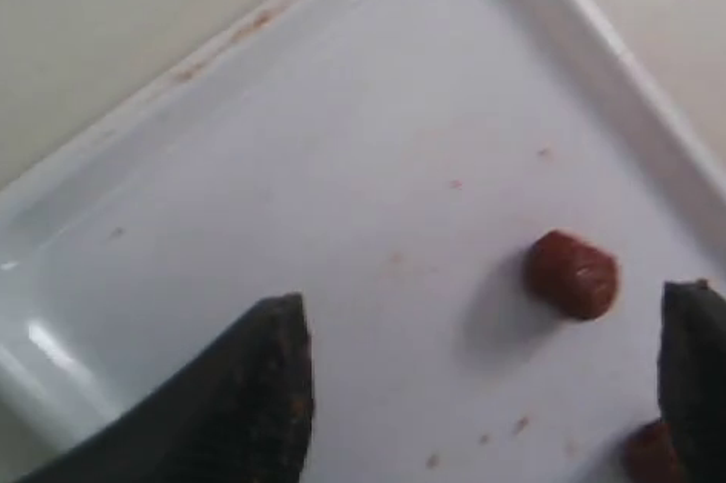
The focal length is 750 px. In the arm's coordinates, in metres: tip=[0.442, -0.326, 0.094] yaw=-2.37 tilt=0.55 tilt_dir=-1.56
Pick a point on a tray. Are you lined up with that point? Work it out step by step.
Tray: pixel (432, 105)
Where the gripper would land: (332, 263)
Error right in the image ≈ 0.030 m
Error up in the image ≈ 0.047 m
Image right, in the arm's axes = (cos(yaw), sin(yaw)) = (cos(-2.37), sin(-2.37)) = (-0.717, -0.697)
Image up, in the arm's axes = (-sin(yaw), cos(yaw)) = (0.697, -0.717)
Move = error right × image right + error up × image up = 0.030 × (-0.717, -0.697) + 0.047 × (0.697, -0.717) = (0.011, -0.055) m
Goal = tip + move = (0.442, -0.326) + (0.011, -0.055) = (0.453, -0.381) m
Length of the move = √(0.011² + (-0.055)²) = 0.056 m
Lined up (within 0.02 m)? 0.056 ≥ 0.02, so no
